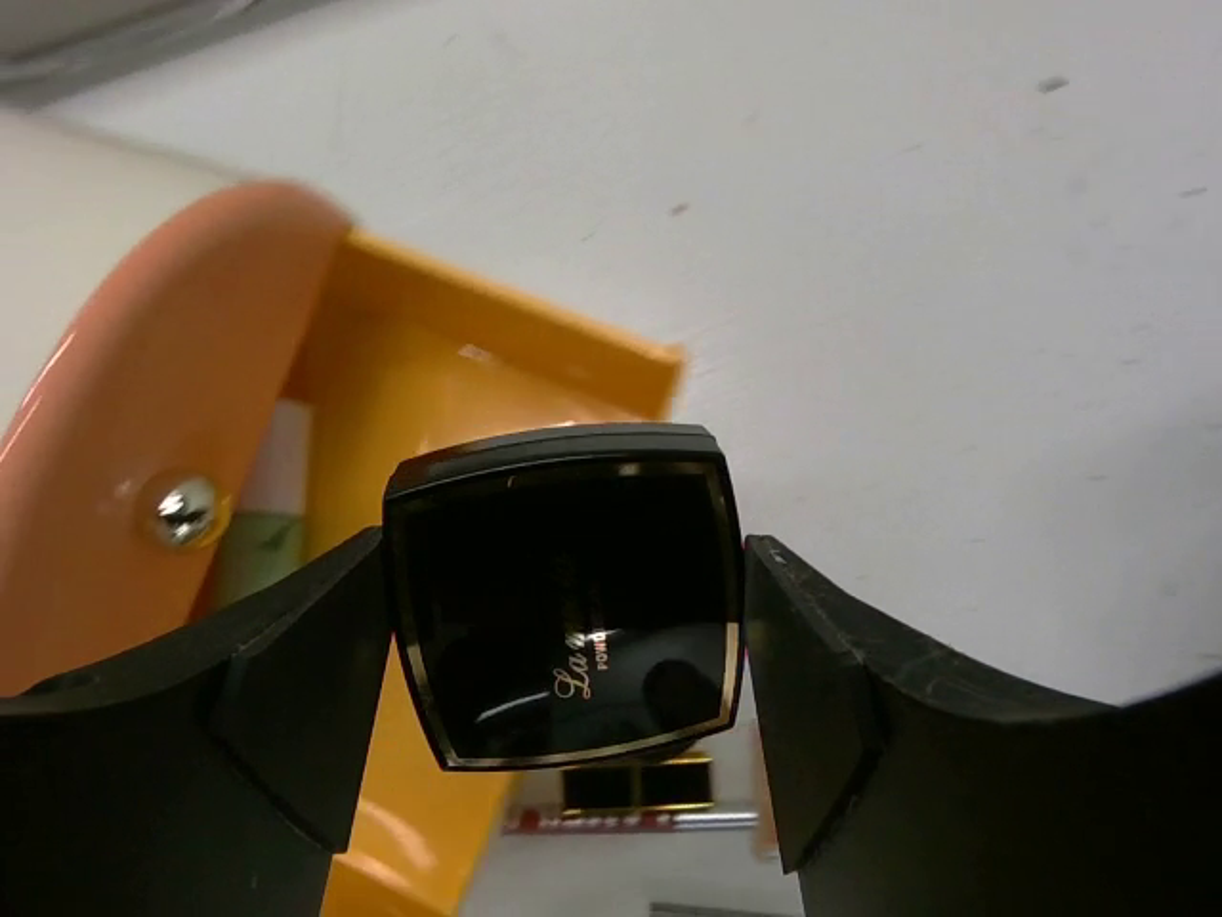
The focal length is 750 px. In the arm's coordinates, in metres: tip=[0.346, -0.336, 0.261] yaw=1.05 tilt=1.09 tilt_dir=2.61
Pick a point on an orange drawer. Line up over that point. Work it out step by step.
Orange drawer: pixel (449, 392)
Where the gripper would land: (569, 550)
Gap right in the image ≈ -0.056 m
Gap up in the image ≈ 0.081 m
Image right, in the arm's axes = (cos(yaw), sin(yaw)) = (cos(1.05), sin(1.05)) = (0.498, 0.867)
Image up, in the arm's axes = (-sin(yaw), cos(yaw)) = (-0.867, 0.498)
Move = gap right × image right + gap up × image up = -0.056 × (0.498, 0.867) + 0.081 × (-0.867, 0.498) = (-0.098, -0.008) m
Target = tip + move = (0.346, -0.336) + (-0.098, -0.008) = (0.248, -0.344) m
Distance to move = √((-0.098)² + (-0.008)²) = 0.098 m
Lined up to begin with (within 0.02 m)? 0.098 ≥ 0.02, so no
